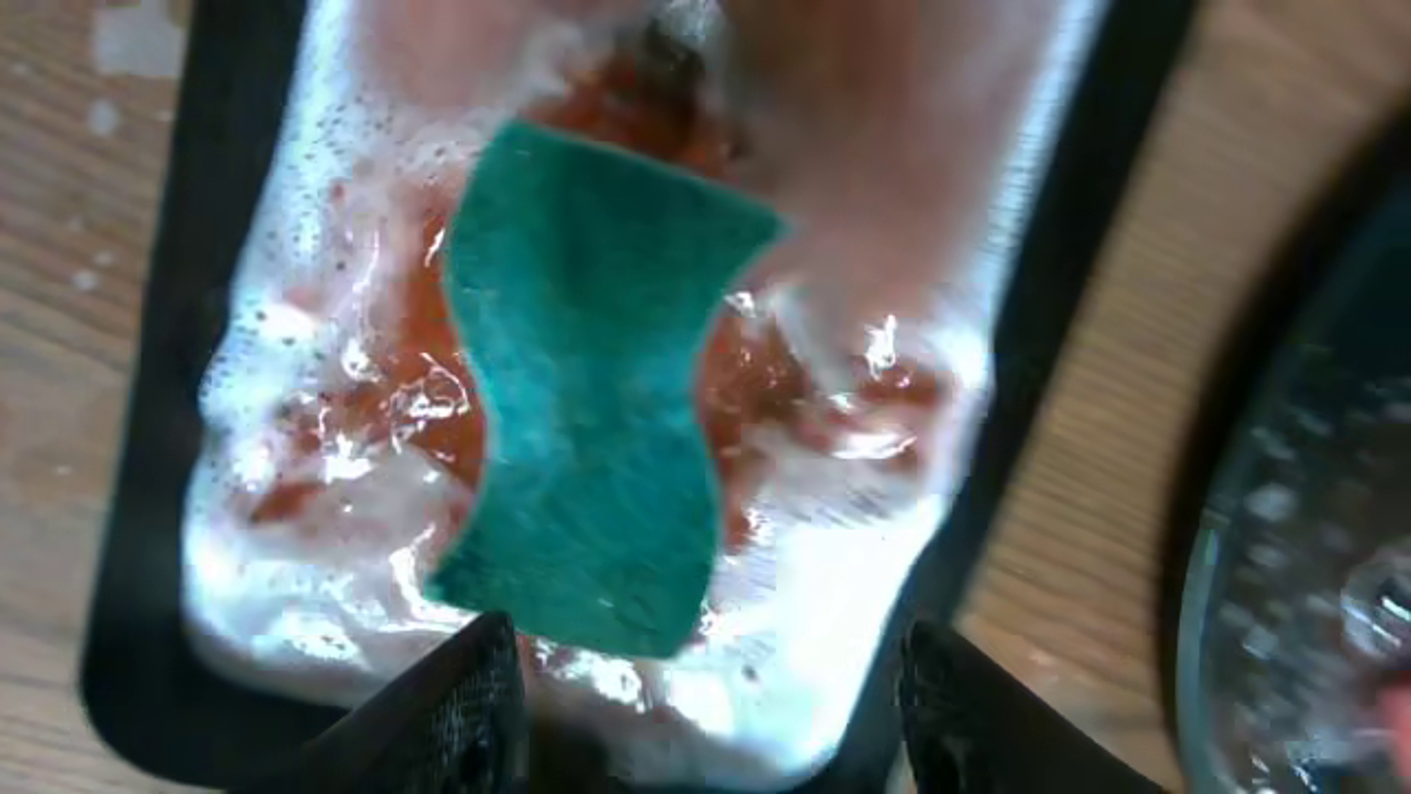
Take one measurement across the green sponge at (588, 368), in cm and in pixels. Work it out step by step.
Actual size: about 11.2 cm
Edges: (537, 634), (630, 156)
Apparent size = sqrt((630 - 537)^2 + (634 - 156)^2) = 487 px
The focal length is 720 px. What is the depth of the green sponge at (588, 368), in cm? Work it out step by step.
Distance = focal length * actual size / apparent size = 720 * 11.2 / 487 = 16.6 cm
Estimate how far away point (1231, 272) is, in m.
0.21
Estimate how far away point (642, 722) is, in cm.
20.2
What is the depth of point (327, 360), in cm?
17.2
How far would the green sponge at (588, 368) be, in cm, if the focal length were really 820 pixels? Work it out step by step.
Distance = focal length * actual size / apparent size = 820 * 11.2 / 487 = 18.9 cm
